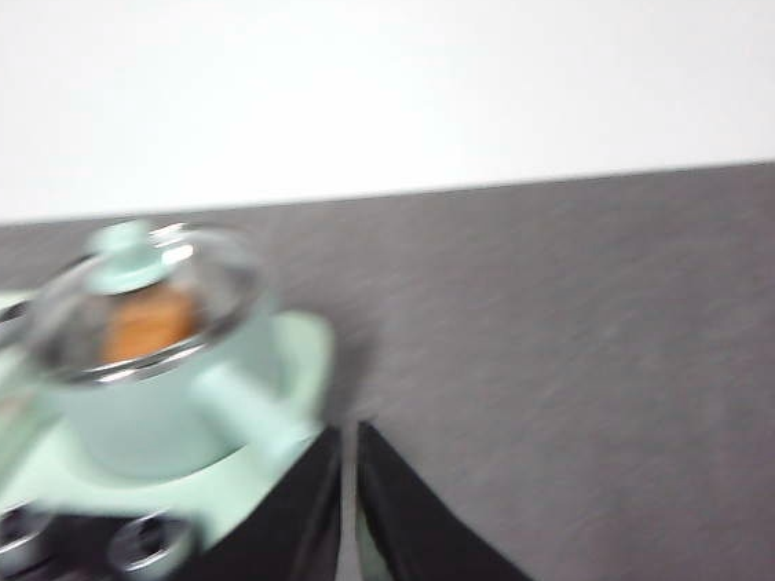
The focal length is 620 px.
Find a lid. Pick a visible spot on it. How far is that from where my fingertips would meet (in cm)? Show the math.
Where the fingertips would meet: at (350, 445), depth ≈ 12.3 cm
Lid: at (156, 295), depth ≈ 38.5 cm
Ahead = object depth - fingertip depth = 38.5 - 12.3 = 26.2 cm
Right of the fingertips ≈ -11.8 cm
Down from the fingertips ≈ -3.1 cm
Total distance = sqrt(ahead^2 + right^2 + down^2) = sqrt(26.2^2 + (-11.8)^2 + (-3.1)^2) = 28.9 cm
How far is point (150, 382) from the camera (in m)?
0.342
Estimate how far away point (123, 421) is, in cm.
35.5
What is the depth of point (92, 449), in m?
0.378
